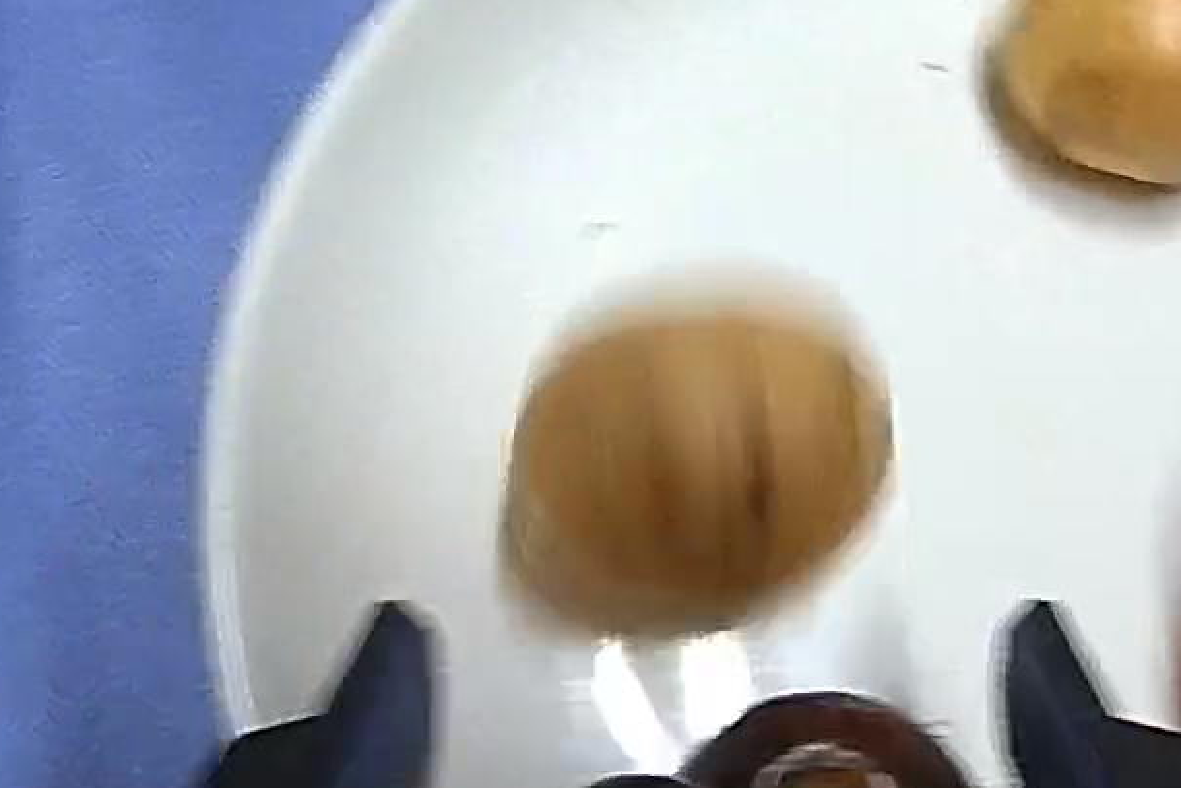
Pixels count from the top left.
What would you say the width of the tan pear seen at column 699, row 472 is? Answer in a sentence. The real-world width of the tan pear seen at column 699, row 472 is close to 4.8 cm.
distance camera the tan pear seen at column 699, row 472
Answer in a sentence. From the look of it, the tan pear seen at column 699, row 472 is 13.1 cm from the camera.
